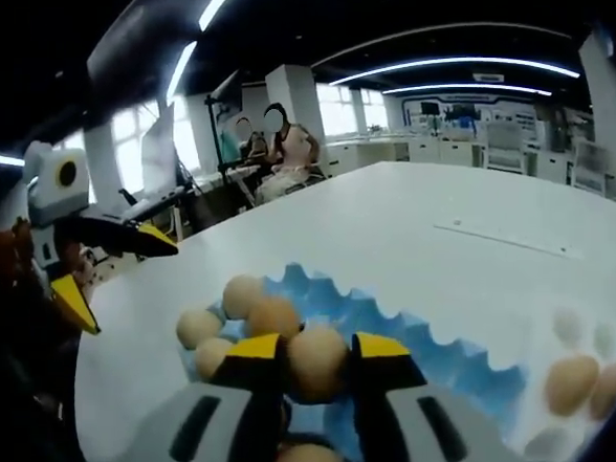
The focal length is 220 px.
Give me the range from the camera to the blue egg tray at x=441, y=353.
around 4.3 inches
Estimate how far from the lens point x=260, y=168 is.
around 84.9 inches
How much depth separates point x=407, y=227 from point x=163, y=170?
around 7.2 inches
For point x=453, y=169 and point x=360, y=82, which is farther from the camera?
point x=360, y=82
What depth would a depth sensor at the camera report for point x=293, y=381?
around 3.3 inches
How far do you reckon point x=360, y=82 is from the blue egg tray at x=441, y=353?
around 257.4 inches
I need the actual distance from point x=260, y=168 to point x=202, y=182, not the on-screen one.
around 23.9 inches
